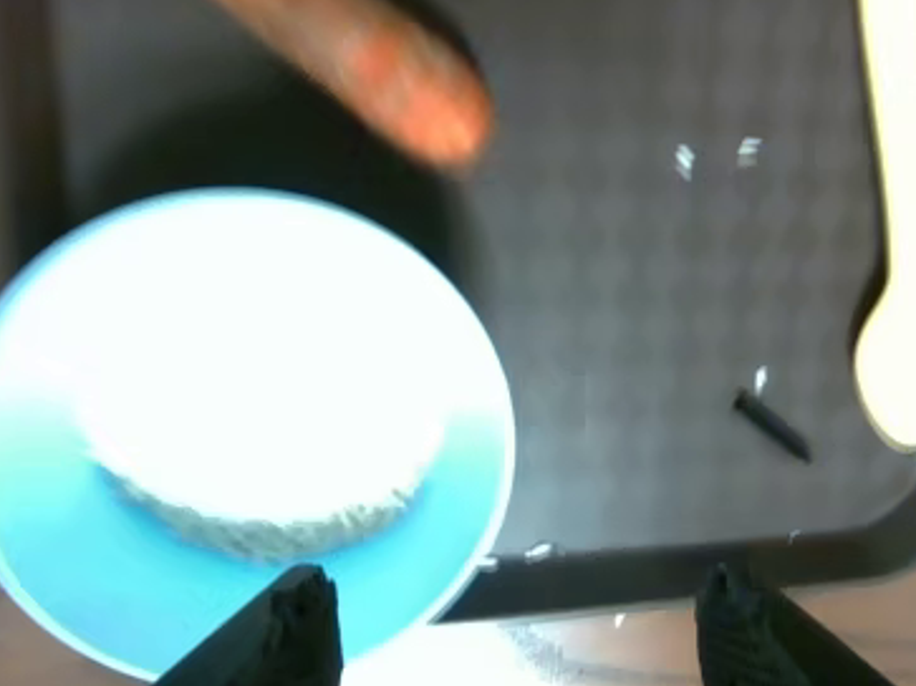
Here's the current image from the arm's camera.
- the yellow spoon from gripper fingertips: 21.0 cm.
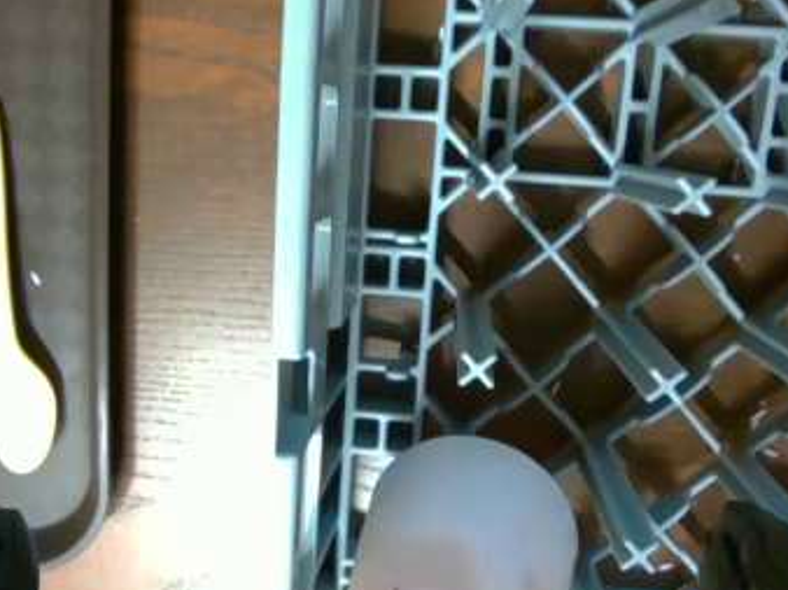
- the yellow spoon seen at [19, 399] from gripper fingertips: 27.7 cm.
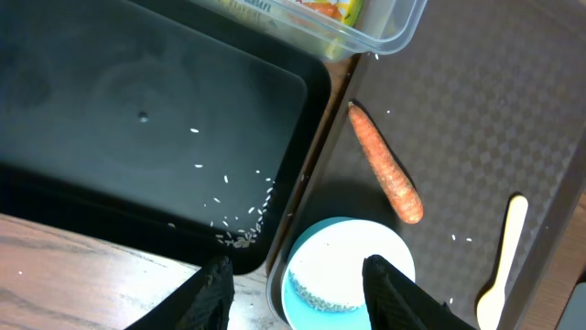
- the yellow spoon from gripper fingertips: 34.8 cm.
